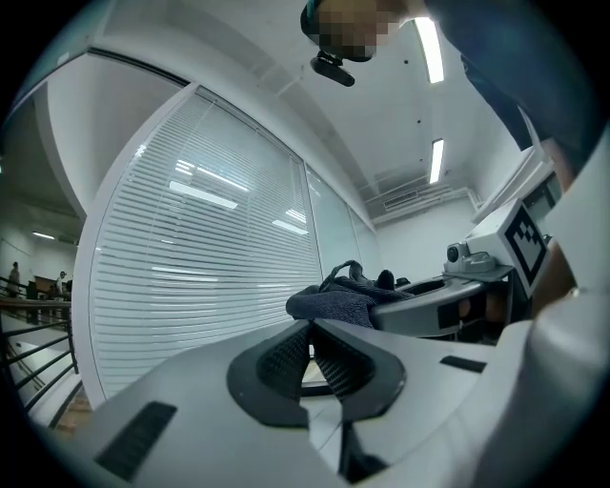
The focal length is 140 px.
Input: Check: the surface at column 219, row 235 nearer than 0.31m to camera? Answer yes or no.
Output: No.
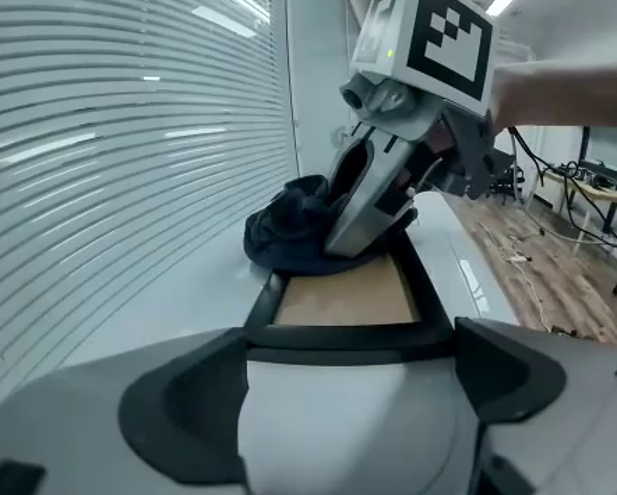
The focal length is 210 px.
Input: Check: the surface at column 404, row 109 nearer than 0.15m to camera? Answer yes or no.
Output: Yes.
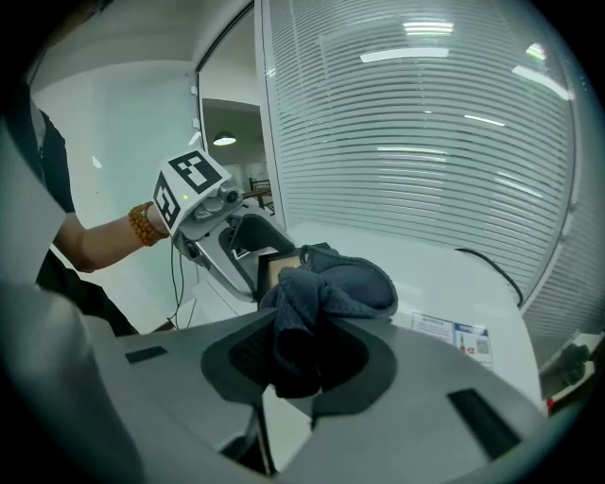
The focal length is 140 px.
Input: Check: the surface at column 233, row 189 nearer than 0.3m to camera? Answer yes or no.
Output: Yes.
